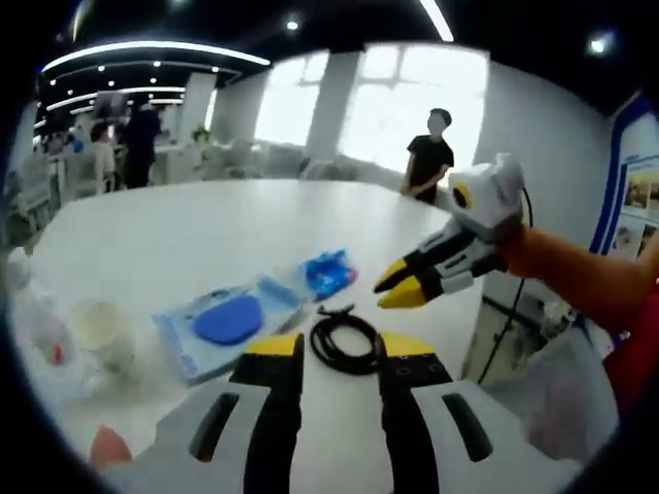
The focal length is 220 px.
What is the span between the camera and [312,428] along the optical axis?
16.5cm

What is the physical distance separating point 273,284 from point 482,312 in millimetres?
2153

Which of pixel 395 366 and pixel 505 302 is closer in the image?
pixel 395 366

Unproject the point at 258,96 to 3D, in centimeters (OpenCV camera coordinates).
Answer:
(-171.6, -316.6, 375.4)

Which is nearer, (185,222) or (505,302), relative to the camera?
(185,222)

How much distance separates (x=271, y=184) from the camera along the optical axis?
42.93 inches

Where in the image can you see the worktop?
(185,237)

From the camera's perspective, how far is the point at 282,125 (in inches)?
137.13

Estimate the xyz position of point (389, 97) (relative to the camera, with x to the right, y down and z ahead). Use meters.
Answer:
(0.649, -1.811, 2.249)

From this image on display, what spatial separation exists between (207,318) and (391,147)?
262.3cm

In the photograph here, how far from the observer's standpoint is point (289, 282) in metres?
0.399

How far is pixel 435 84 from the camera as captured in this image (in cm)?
185.5

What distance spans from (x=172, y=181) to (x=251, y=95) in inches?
120.65

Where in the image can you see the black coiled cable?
(344,341)

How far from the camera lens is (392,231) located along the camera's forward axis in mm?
825

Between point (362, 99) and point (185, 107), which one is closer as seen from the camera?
point (362, 99)

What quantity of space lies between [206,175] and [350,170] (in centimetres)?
205.9

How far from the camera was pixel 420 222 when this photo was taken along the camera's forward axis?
1.072m

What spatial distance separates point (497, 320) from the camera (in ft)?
5.321
